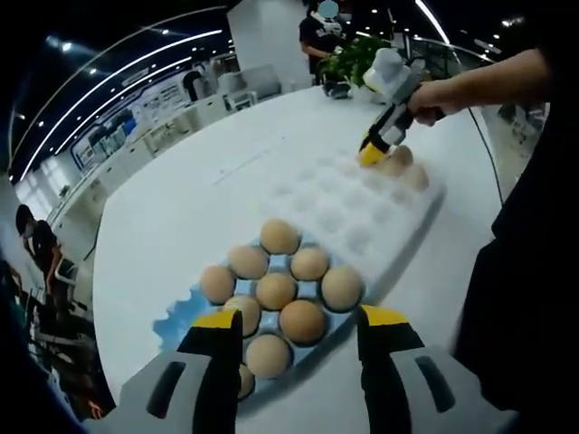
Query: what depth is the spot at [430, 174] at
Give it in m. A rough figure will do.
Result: Seen from the camera, the spot at [430, 174] lies at a depth of 0.28 m.
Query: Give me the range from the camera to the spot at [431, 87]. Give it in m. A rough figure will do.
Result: The range from the camera to the spot at [431, 87] is 0.17 m.
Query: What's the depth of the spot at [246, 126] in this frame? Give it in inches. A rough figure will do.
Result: The z-distance from the camera to the spot at [246, 126] is 27 in.
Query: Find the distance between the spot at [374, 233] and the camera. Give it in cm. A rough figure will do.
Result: The depth of the spot at [374, 233] is 22 cm.
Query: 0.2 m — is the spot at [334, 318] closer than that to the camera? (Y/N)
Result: Y
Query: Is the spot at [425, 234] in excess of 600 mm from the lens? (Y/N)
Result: N
